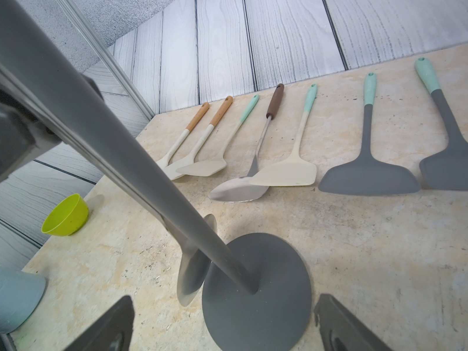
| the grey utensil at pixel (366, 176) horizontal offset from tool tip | 0.167 m to the right |
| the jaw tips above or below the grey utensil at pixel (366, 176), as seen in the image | below |
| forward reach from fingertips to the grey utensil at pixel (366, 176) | 0.157 m |
